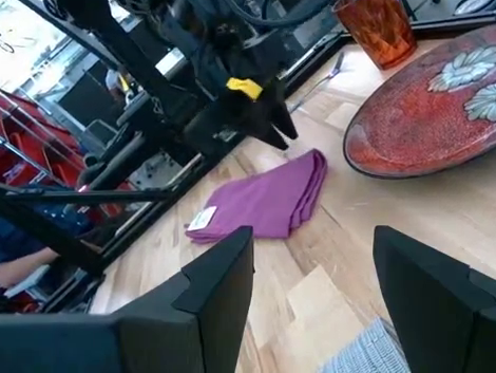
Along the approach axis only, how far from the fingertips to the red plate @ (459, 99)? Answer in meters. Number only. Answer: 0.251
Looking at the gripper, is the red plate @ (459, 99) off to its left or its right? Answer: right
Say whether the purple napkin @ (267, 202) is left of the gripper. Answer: yes
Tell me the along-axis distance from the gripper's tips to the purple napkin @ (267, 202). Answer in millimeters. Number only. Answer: 330
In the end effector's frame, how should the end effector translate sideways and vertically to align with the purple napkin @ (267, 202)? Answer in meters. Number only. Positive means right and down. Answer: (-0.035, 0.131)
